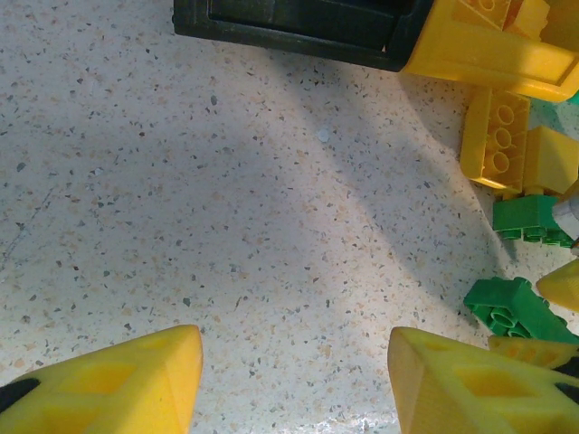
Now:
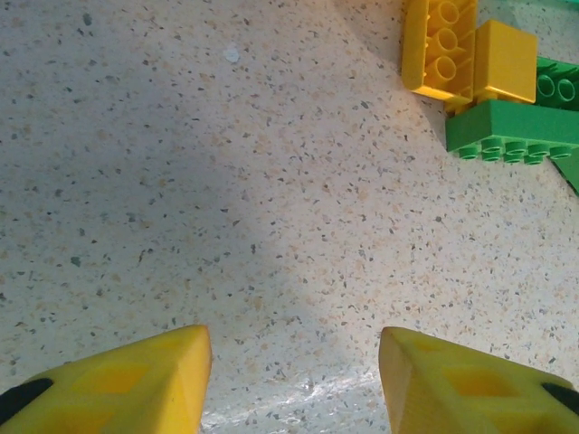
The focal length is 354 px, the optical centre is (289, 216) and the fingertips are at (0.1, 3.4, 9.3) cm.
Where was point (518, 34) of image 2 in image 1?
[563, 139]
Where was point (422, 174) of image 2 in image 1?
[470, 248]
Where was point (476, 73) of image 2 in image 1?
[526, 169]
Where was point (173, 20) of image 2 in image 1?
[279, 103]
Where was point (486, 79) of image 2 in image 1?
[535, 176]
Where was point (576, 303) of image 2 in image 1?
out of view
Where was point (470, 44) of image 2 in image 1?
[522, 143]
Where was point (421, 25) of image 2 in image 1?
[482, 125]
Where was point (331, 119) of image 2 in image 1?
[398, 195]
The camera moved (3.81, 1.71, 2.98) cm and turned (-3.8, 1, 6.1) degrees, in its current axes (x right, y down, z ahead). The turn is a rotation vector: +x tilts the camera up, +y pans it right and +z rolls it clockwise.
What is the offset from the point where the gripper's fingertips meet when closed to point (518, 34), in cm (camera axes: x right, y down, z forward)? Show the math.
Match in image 1: (563, 139)
Lens distortion: small
Without the rotation = (563, 139) rotated by (3.8, -1, -6.1) degrees = (547, 86)
Parallax in y = 86 - 34 = 52 px
Pixels from centre = 86 - 216 = -130 px
Depth = (focal length · move down - pixels from centre · move ahead) / parallax = (354 · 1.71 - (-130) · 2.98) / 52 = (605.34 - (-387.4)) / 52 = 992.74 / 52 = 19.1 cm
Right of the camera ≈ 12.6 cm
Down from the camera ≈ -10.0 cm
From the fingertips = (right, down, depth) - fingertips = (12.6, -10.0, 19.1) - (0.1, 3.4, 9.3) = (12.5, -13.4, 9.8) cm
Between the fingers? no
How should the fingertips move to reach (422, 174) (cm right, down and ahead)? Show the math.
Match in image 1: (470, 248)
Lens distortion: small
Without the rotation = (470, 248) rotated by (3.8, -1, -6.1) degrees = (463, 205)
Parallax in x = 463 - 422 = 41 px
Pixels from centre = 463 - 289 = 174 px
Depth = (focal length · move right - pixels from centre · move ahead) / parallax = (354 · 3.81 - 174 · 2.98) / 41 = (1348.74 - 518.52) / 41 = 830.22 / 41 = 20.2 cm
Right of the camera = (x - centre x) · depth / focal length = (422 - 289) · 20.2 / 354 = 7.6 cm
Down from the camera = (y - centre y) · depth / focal length = (174 - 216) · 20.2 / 354 = -2.4 cm
From the fingertips = (right, down, depth) - fingertips = (7.6, -2.4, 20.2) - (0.1, 3.4, 9.3) = (7.5, -5.8, 10.9) cm
Between the fingers? no
